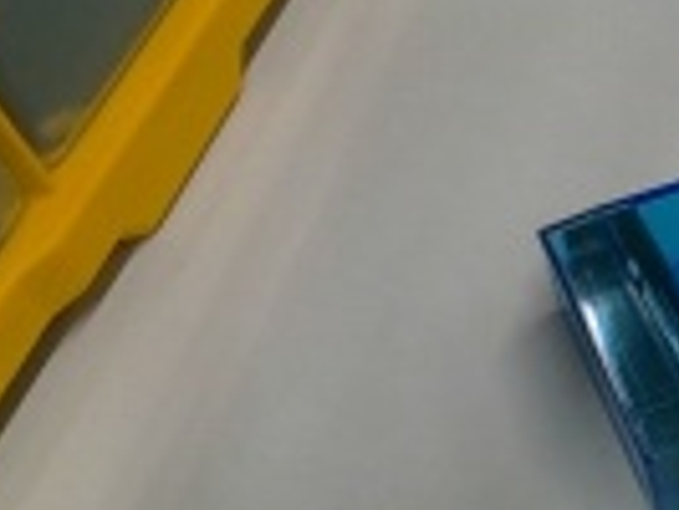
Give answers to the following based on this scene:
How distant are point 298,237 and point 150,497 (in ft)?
0.22

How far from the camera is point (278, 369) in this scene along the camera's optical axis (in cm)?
21.8

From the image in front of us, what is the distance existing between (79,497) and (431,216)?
0.09m

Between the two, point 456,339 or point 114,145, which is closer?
point 456,339

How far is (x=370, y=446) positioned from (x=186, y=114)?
0.338ft

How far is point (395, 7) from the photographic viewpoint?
286 mm

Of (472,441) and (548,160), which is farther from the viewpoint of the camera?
(548,160)

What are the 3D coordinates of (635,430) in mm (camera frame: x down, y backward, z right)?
(25, -159, 42)

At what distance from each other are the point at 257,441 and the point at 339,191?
6.4 centimetres

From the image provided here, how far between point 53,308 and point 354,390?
71 millimetres

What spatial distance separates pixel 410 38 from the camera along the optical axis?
0.903 ft

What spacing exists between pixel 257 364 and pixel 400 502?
0.05 m

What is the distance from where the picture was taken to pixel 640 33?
0.813 feet

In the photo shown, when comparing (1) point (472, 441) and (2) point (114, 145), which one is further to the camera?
(2) point (114, 145)

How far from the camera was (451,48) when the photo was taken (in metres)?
0.27

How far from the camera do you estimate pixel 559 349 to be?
0.20 metres

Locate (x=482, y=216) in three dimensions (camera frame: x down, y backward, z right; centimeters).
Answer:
(-0.8, -22.8, 2.9)

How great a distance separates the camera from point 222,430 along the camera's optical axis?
0.699 ft

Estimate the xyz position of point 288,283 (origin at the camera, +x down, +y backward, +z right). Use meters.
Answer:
(0.006, -0.234, -0.011)

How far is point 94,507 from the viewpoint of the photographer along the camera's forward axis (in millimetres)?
211

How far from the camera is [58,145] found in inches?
9.64
